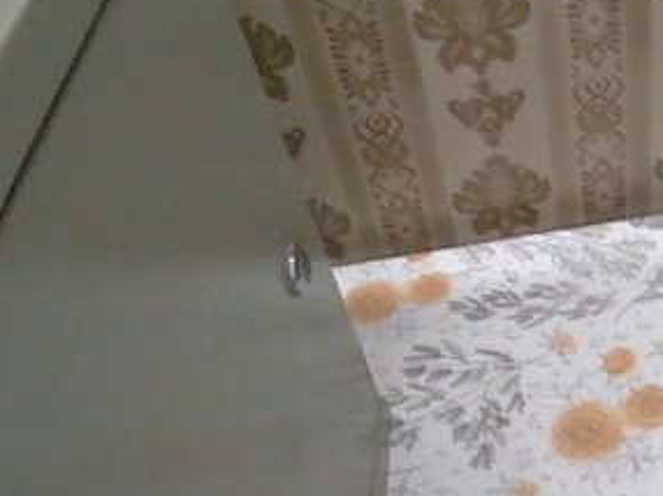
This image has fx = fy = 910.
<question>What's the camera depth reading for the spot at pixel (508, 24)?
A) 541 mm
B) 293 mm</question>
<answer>A</answer>
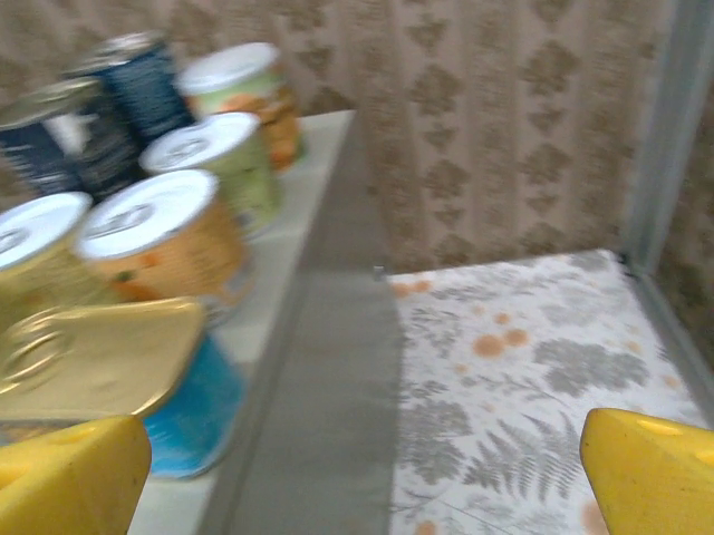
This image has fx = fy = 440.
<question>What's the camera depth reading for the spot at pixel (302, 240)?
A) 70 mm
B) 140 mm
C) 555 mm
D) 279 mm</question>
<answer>D</answer>
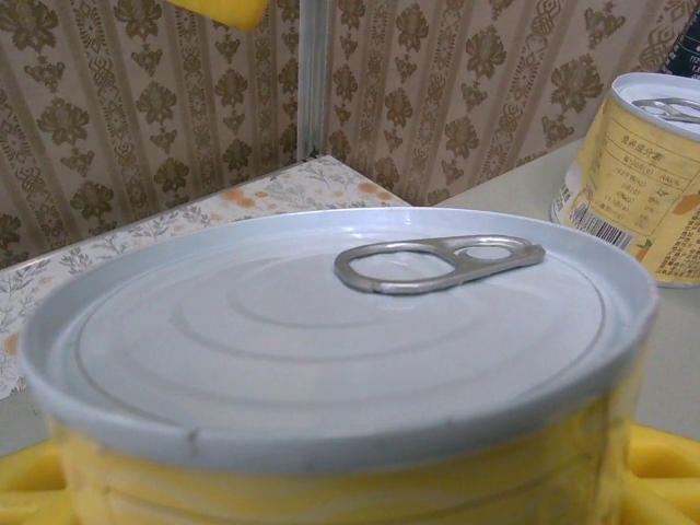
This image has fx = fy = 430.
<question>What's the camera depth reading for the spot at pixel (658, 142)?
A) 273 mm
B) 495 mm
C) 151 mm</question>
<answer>C</answer>
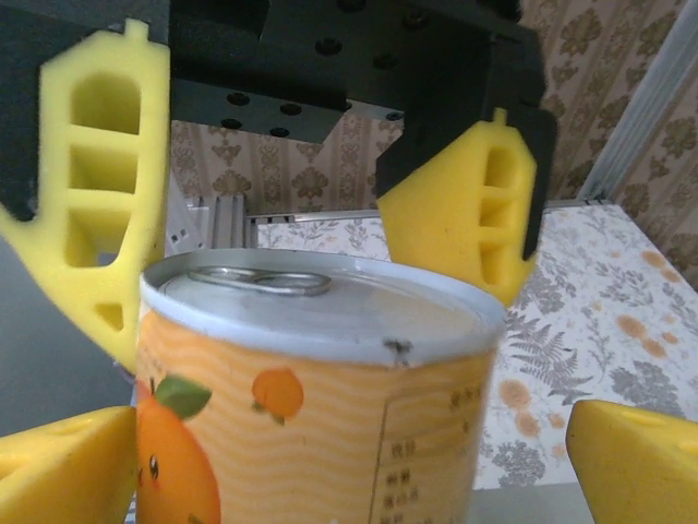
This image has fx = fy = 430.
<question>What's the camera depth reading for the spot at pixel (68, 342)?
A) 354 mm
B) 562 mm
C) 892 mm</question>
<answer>B</answer>
